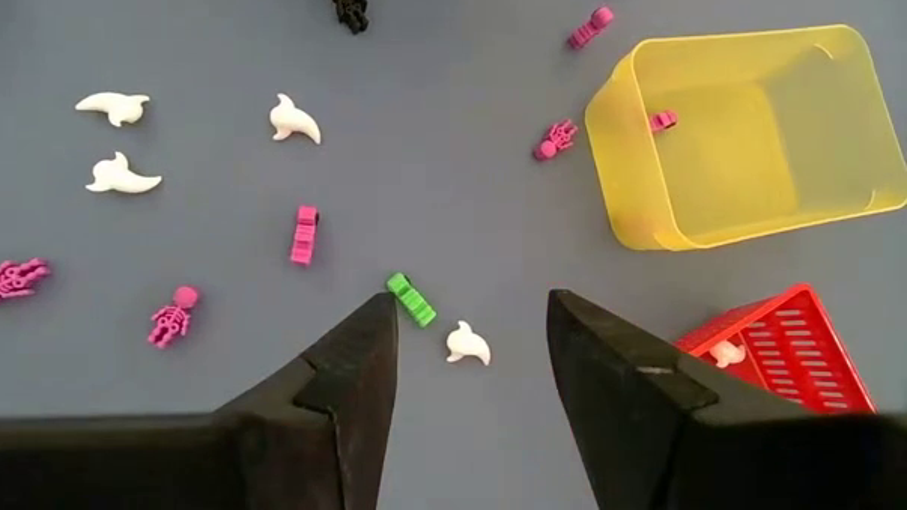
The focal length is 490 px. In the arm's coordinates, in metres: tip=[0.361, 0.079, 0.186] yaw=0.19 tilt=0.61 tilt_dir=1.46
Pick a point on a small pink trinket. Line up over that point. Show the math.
Small pink trinket: pixel (173, 316)
Going straight down, the gripper lands at: (378, 340)
Error right in the picture ≈ -0.110 m
Error up in the picture ≈ 0.011 m
Picture right, in the arm's axes = (cos(yaw), sin(yaw)) = (cos(0.19), sin(0.19)) = (0.982, 0.189)
Picture up, in the arm's axes = (-sin(yaw), cos(yaw)) = (-0.189, 0.982)
Move = error right * picture right + error up * picture up = -0.110 * (0.982, 0.189) + 0.011 * (-0.189, 0.982) = (-0.110, -0.010) m
New position = tip + move = (0.361, 0.079) + (-0.110, -0.010) = (0.251, 0.069) m
Distance to move = sqrt((-0.110)^2 + (-0.010)^2) = 0.110 m
Lined up before moving (within 0.02 m)? 0.110 >= 0.02, so no
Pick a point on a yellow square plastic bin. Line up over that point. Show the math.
Yellow square plastic bin: pixel (775, 161)
Going straight down, the gripper lands at: (378, 340)
Error right in the picture ≈ 0.302 m
Error up in the picture ≈ 0.134 m
Picture right, in the arm's axes = (cos(yaw), sin(yaw)) = (cos(0.19), sin(0.19)) = (0.982, 0.189)
Picture up, in the arm's axes = (-sin(yaw), cos(yaw)) = (-0.189, 0.982)
Move = error right * picture right + error up * picture up = 0.302 * (0.982, 0.189) + 0.134 * (-0.189, 0.982) = (0.271, 0.189) m
New position = tip + move = (0.361, 0.079) + (0.271, 0.189) = (0.632, 0.268) m
Distance to move = sqrt(0.271^2 + 0.189^2) = 0.330 m
Lined up before moving (within 0.02 m)? 0.330 >= 0.02, so no
